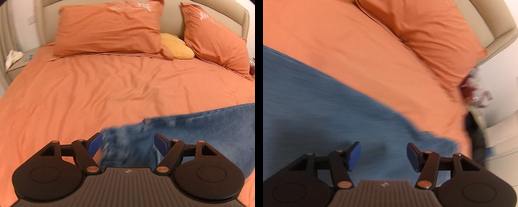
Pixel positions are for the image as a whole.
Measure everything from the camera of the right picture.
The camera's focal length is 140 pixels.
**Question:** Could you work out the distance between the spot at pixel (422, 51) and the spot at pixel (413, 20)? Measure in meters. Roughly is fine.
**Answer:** Roughly 0.12 m.

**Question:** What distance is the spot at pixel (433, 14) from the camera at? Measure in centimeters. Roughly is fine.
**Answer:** I'd say 38 cm.

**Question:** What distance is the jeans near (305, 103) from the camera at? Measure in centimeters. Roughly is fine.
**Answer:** It's roughly 16 cm from the lens.

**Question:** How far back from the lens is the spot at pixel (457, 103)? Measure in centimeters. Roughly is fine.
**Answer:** I'd say 56 cm.

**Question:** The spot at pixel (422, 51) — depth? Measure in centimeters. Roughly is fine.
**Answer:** Close to 46 cm.

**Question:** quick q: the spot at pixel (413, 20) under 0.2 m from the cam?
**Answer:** no

